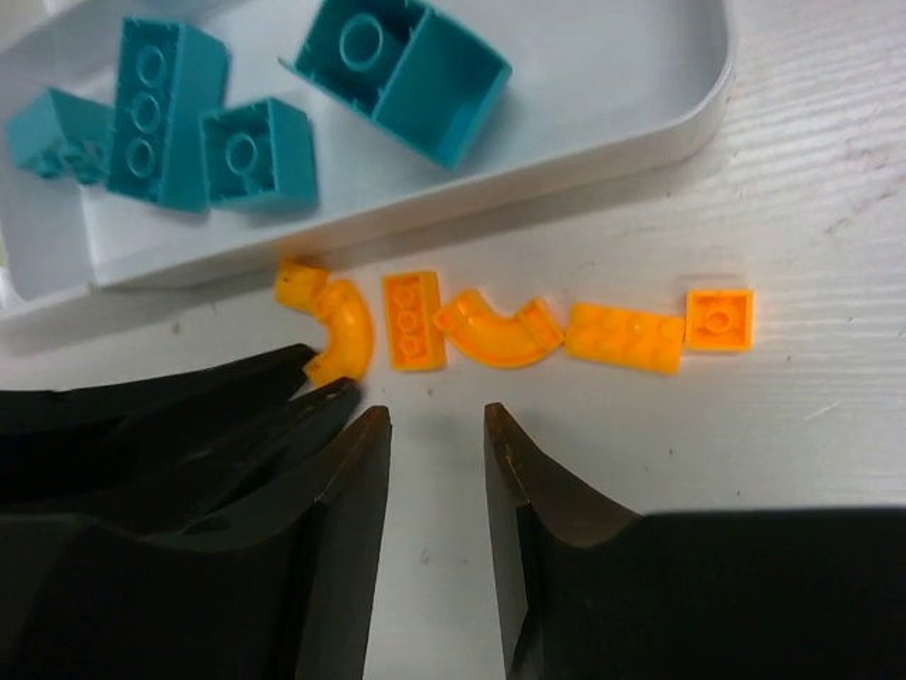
Q1. Depth of the white tray from the viewer? I need it in inches. Round it. Tell me briefly.
A1. Around 6 inches.

Q2. Measure the small orange square at pixel column 718, row 315 to the white tray at pixel column 617, row 91, straight line. I need it in inches. Round it. Tell me briefly.
A2. 3 inches or so.

Q3. Depth reading at the small orange square at pixel column 718, row 315? I need it in inches. Round it. Tell me briefly.
A3. Depth: 6 inches.

Q4. How far does the camera sit from the orange brick at pixel column 630, row 339? I need it in inches. Round it. Tell me briefly.
A4. The camera is 6 inches from the orange brick at pixel column 630, row 339.

